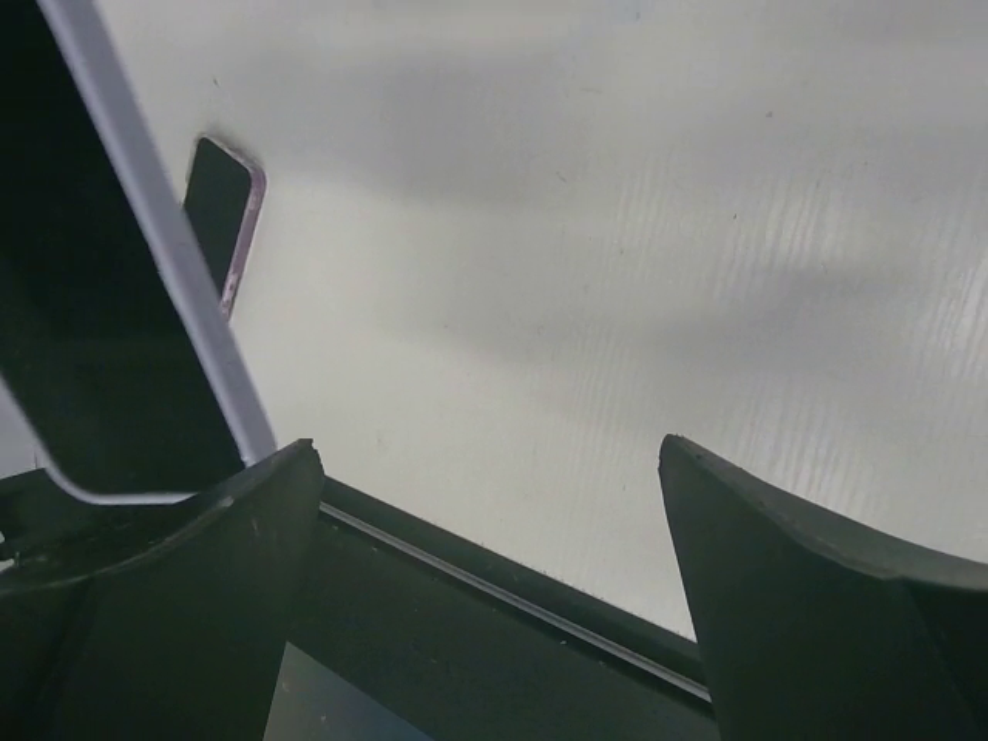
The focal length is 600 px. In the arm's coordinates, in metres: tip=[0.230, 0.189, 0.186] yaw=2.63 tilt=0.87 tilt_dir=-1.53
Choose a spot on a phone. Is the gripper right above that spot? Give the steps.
Phone: at (224, 193)
Spot straight below the gripper: (679, 363)
Offset right in the image ≈ -0.329 m
Offset up in the image ≈ 0.102 m
Image right, in the arm's axes = (cos(yaw), sin(yaw)) = (cos(2.63), sin(2.63)) = (-0.872, 0.490)
Image up, in the arm's axes = (-sin(yaw), cos(yaw)) = (-0.490, -0.872)
Move = offset right × image right + offset up × image up = -0.329 × (-0.872, 0.490) + 0.102 × (-0.490, -0.872) = (0.237, -0.250) m
Target = tip + move = (0.230, 0.189) + (0.237, -0.250) = (0.467, -0.061) m
Distance to move = √(0.237² + (-0.250)²) = 0.344 m
Lined up (within 0.02 m)? 0.344 ≥ 0.02, so no
